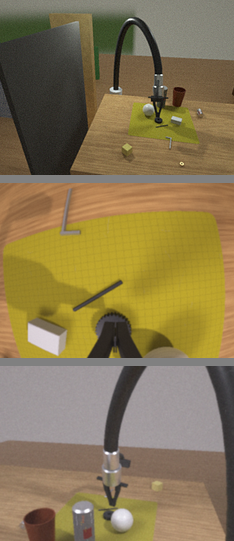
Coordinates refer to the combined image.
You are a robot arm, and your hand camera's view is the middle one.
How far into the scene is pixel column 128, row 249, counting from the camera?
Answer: About 6.4 inches
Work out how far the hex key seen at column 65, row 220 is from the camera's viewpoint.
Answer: About 6.6 inches
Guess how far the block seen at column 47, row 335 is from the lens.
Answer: About 5.8 inches
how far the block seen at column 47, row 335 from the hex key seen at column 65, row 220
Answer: About 6.0 inches
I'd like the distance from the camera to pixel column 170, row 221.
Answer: About 6.2 inches
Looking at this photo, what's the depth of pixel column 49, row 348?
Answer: About 5.8 inches
